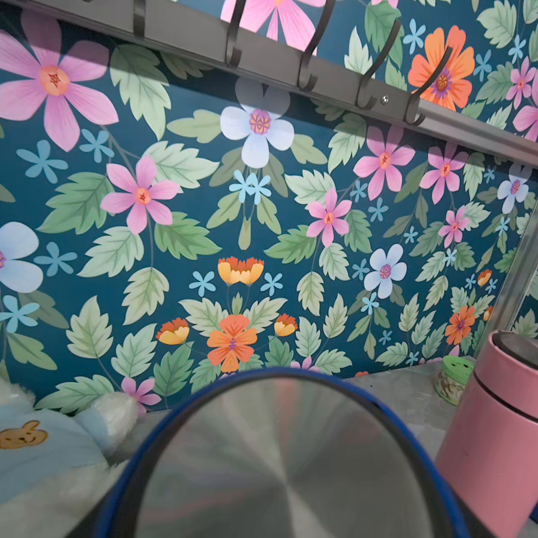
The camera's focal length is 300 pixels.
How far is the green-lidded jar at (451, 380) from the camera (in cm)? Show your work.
Physical size ≈ 8.3 cm
Edge pixels: (444, 399), (461, 356)
Size in pixels = √((461 - 444)² + (399 - 356)²) = 46 px
Depth = focal length × physical size / size in pixels = 300 × 8.3 / 46 = 54.1 cm
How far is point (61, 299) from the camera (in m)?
0.319
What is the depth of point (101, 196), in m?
0.304
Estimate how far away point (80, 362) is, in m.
0.348
